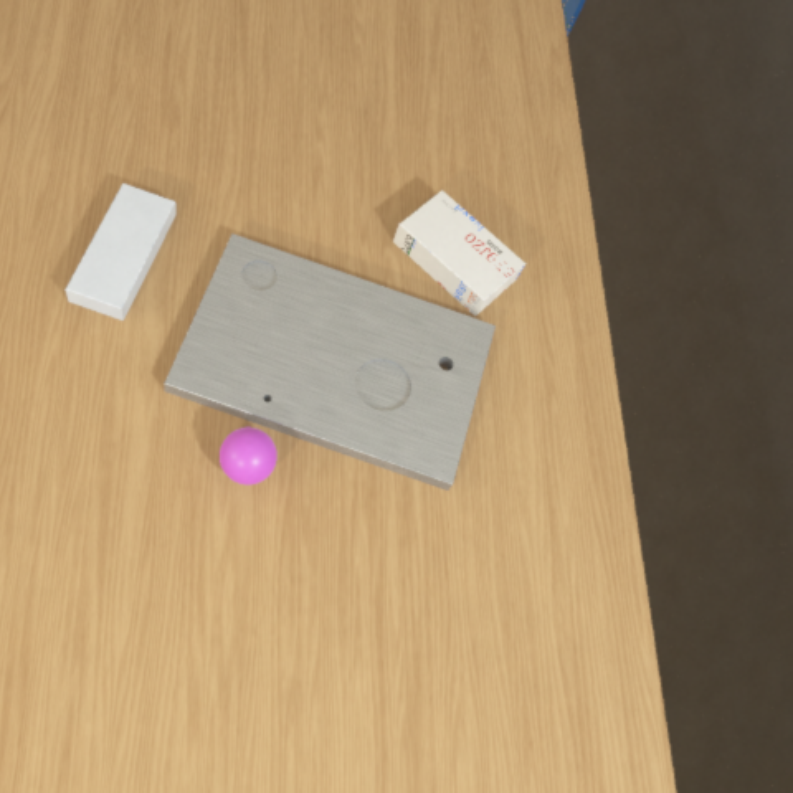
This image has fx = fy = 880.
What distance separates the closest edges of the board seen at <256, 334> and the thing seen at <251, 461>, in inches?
0.5
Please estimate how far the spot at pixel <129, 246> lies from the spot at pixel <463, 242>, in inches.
10.3
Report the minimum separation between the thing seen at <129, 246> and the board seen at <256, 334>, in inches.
2.0
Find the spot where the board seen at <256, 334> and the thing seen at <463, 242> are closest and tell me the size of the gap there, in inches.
0.4
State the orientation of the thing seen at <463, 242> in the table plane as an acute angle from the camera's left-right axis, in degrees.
43
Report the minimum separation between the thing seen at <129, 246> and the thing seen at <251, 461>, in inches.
5.0
